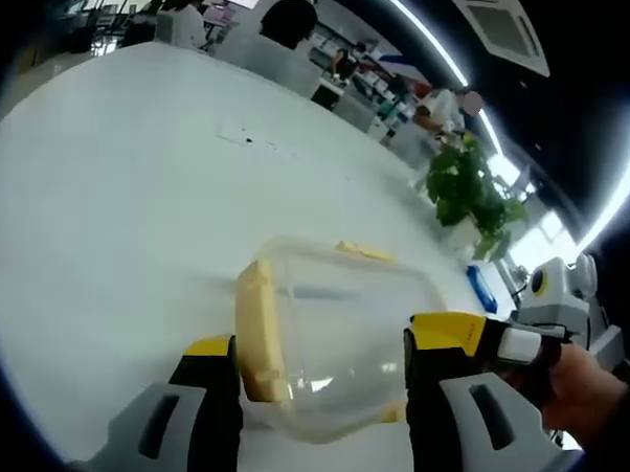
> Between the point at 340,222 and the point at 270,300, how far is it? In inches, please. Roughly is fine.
around 9in
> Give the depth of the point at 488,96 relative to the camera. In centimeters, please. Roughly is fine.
around 262cm
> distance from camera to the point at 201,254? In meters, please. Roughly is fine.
around 0.16m
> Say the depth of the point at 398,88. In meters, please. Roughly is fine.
around 3.09m
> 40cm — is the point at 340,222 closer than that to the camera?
yes
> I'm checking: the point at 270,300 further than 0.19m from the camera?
no
